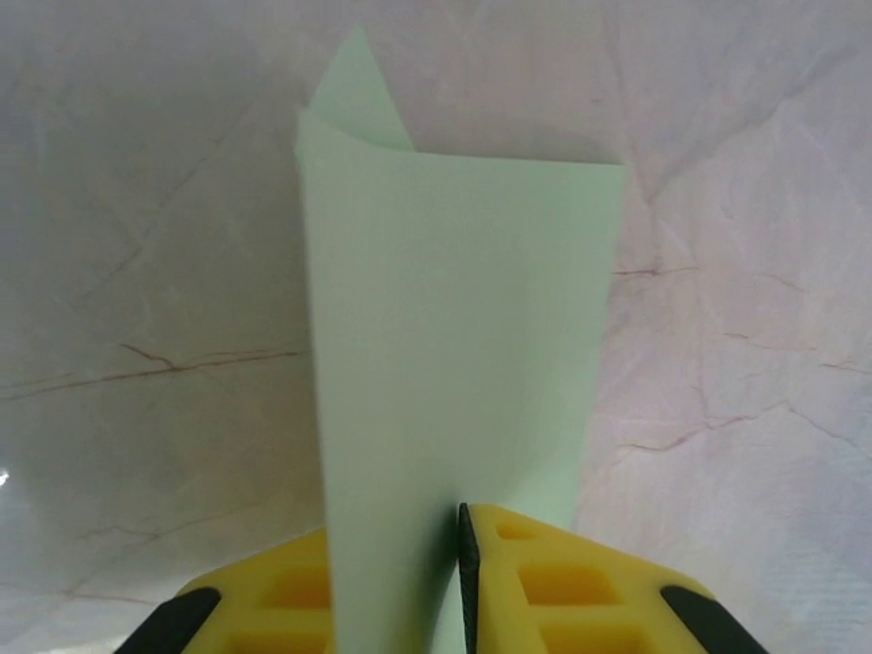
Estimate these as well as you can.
The left-right offset of the paper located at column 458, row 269 with respect to the end effector is 0.3 cm to the right.
Looking down the gripper's axis, the fingertips are behind the paper by 2.0 cm.
